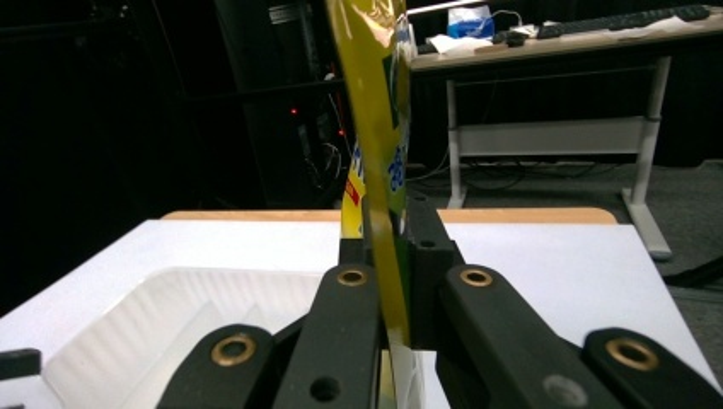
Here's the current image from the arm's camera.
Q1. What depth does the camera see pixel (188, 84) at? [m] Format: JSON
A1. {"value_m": 1.472}

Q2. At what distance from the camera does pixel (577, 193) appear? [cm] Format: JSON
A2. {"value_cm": 170.3}

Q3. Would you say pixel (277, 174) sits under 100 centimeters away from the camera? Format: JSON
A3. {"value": false}

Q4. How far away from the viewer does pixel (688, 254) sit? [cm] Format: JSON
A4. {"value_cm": 126.6}

